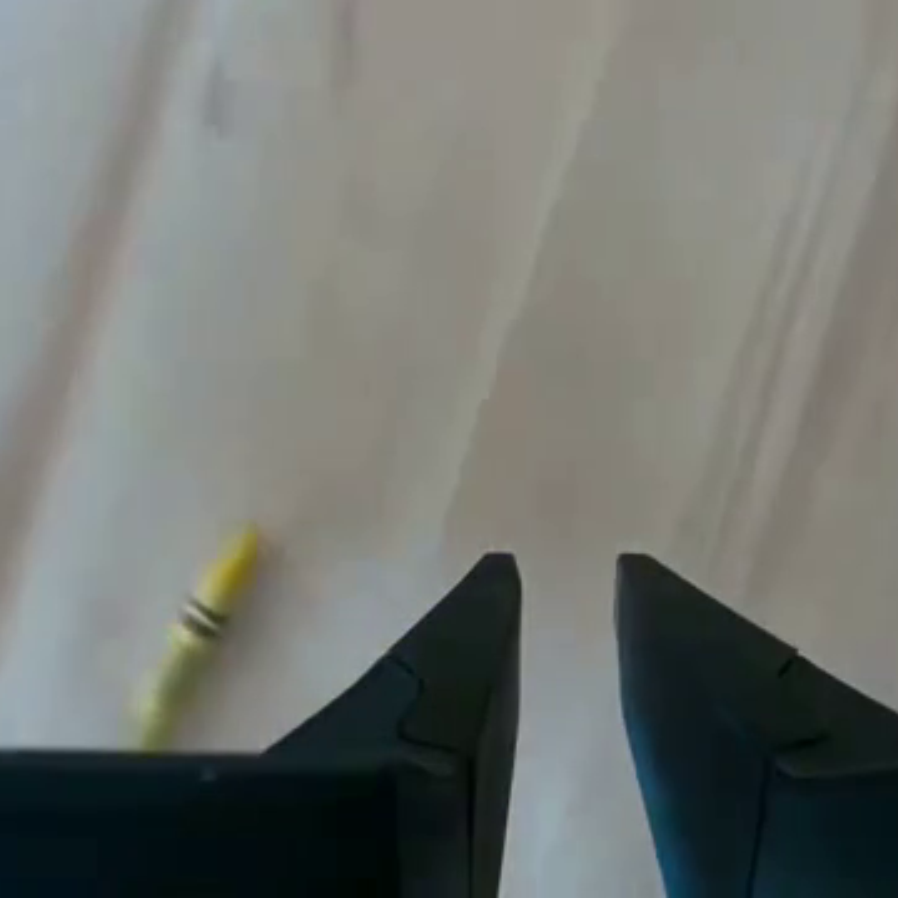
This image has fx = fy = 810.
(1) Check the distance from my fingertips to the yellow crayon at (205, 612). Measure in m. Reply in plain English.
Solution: I'd put it at 0.105m.
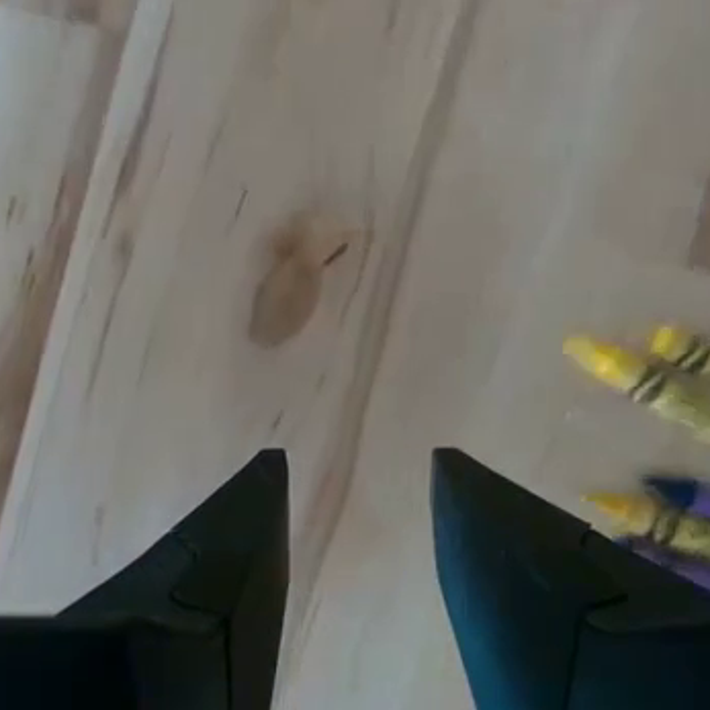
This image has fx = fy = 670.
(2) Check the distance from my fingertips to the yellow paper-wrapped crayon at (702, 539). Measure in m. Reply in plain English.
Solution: I'd put it at 0.118m.
